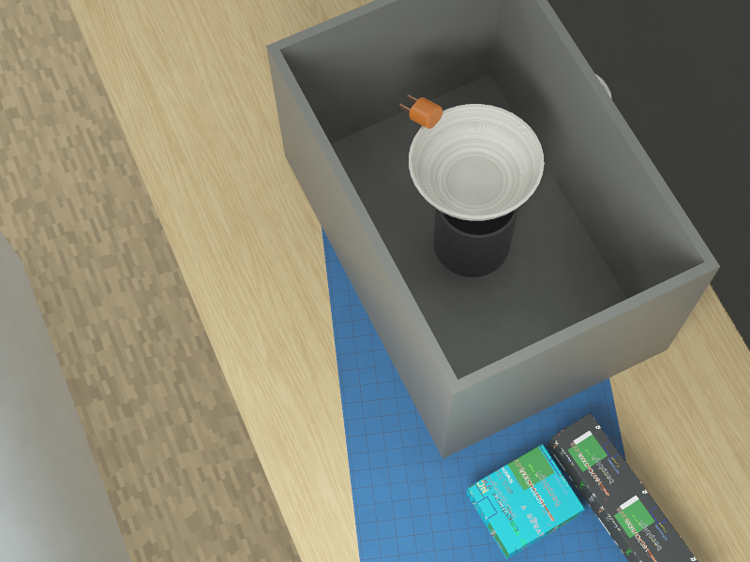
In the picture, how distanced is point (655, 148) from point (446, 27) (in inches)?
30.71

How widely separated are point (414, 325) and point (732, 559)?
16.13 inches

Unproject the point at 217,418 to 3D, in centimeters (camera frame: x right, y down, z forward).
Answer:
(-27.7, 24.1, 216.2)

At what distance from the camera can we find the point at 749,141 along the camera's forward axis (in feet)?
5.390

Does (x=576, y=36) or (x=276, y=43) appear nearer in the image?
(x=276, y=43)

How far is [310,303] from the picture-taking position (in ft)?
4.241

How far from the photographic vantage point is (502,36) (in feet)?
4.261

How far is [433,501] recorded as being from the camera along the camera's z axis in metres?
1.212

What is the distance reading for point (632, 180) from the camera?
3.735 ft

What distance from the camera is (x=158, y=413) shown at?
2167 mm

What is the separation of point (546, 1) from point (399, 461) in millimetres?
470

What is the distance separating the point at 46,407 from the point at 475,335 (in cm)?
83.2

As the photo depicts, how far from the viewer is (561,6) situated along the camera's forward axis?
2.083 m

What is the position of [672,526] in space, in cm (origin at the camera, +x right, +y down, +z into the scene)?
(28.1, 23.2, 116.1)

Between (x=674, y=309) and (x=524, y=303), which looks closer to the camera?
(x=674, y=309)

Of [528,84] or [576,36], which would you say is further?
[576,36]

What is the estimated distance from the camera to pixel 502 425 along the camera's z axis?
121.9cm
